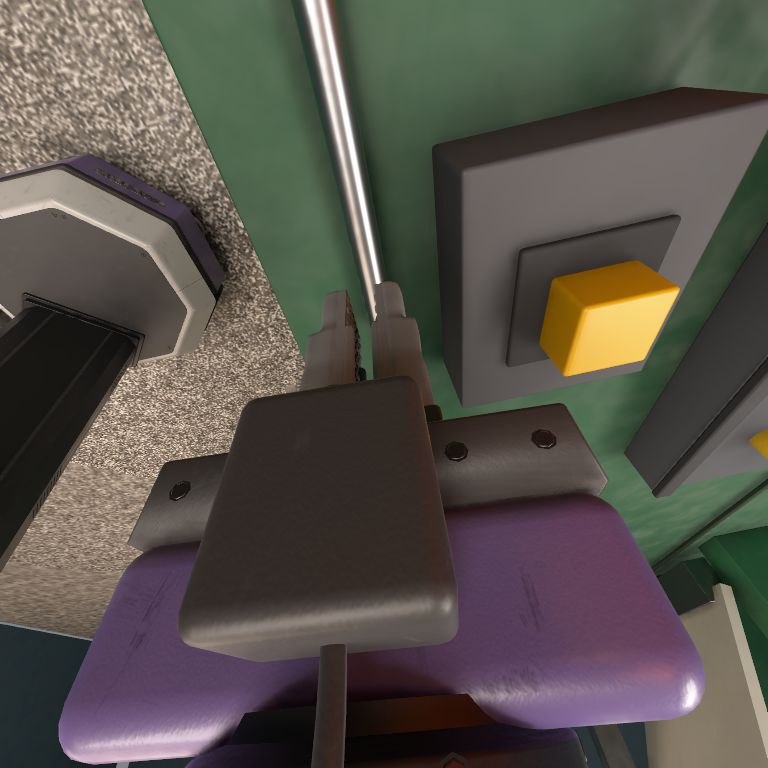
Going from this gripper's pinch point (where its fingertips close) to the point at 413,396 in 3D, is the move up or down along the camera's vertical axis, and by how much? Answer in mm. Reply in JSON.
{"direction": "down", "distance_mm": 35}

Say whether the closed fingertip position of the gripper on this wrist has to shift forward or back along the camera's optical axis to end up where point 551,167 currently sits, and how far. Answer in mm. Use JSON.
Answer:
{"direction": "back", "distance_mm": 28}

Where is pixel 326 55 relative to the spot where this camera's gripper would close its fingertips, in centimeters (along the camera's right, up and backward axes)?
(-1.3, 8.7, 3.3)

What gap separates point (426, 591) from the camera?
0.034 metres

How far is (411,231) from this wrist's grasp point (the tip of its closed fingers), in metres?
0.065

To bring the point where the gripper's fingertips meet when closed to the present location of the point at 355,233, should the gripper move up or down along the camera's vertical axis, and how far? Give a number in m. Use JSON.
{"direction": "up", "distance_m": 0.043}

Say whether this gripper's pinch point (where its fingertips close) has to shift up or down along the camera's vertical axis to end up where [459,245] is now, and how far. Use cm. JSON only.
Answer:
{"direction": "up", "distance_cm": 2.8}

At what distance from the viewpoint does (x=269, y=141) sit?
15.0cm

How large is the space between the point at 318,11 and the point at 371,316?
0.126 metres

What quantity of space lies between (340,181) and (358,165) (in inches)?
0.42

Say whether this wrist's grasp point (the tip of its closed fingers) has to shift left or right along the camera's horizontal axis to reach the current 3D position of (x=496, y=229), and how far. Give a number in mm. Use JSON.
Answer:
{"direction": "right", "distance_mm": 55}

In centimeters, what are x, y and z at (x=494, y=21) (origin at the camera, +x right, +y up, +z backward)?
(4.4, 14.4, -13.3)

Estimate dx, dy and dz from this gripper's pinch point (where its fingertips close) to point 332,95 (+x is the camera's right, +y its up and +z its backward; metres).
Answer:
(-0.012, 0.079, 0.025)

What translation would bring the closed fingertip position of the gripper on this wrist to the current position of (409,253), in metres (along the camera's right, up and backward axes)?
(0.023, 0.043, -0.040)

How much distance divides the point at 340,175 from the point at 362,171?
1.0 cm

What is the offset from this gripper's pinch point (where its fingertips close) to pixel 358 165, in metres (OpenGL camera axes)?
(-0.003, 0.064, 0.007)

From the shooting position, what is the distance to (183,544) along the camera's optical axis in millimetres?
67

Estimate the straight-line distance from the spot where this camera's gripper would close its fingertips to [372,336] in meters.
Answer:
0.038

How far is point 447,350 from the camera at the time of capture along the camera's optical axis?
229 millimetres

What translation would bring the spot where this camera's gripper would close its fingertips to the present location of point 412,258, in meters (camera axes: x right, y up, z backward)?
(0.025, 0.041, -0.042)
